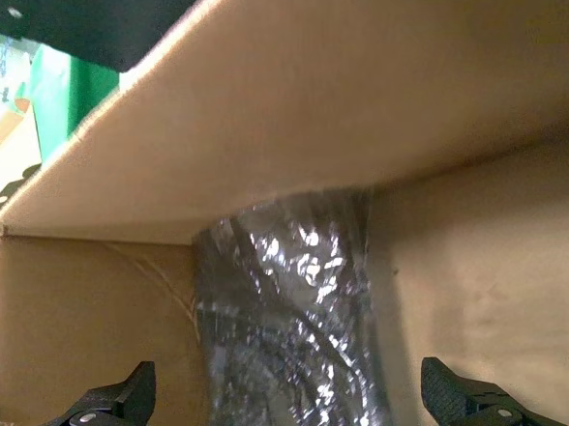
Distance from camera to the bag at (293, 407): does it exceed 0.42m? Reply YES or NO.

NO

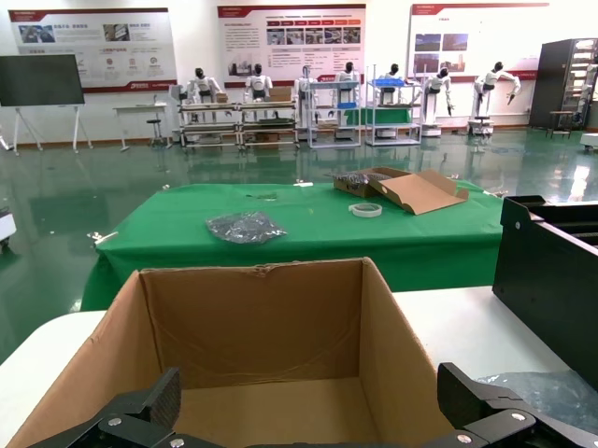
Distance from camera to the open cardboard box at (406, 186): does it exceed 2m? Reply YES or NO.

NO

